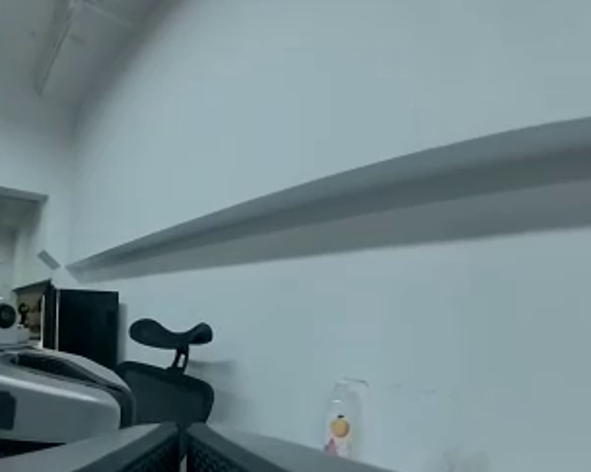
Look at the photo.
(1) I need to know if the spot at (387, 241) is closer than 100 centimeters to the camera.
Solution: Yes
(2) What distance separates the spot at (121, 115) from the camera? No need to be exact.
Solution: Roughly 154 centimeters from the viewpoint.
(3) Which is nearest the camera out of the spot at (47, 309) and the spot at (343, 154)?
Solution: The spot at (343, 154), I think.
(4) How far from the camera would you say the spot at (448, 228) is? No need to be exact.
Solution: Looks like 72 centimeters.
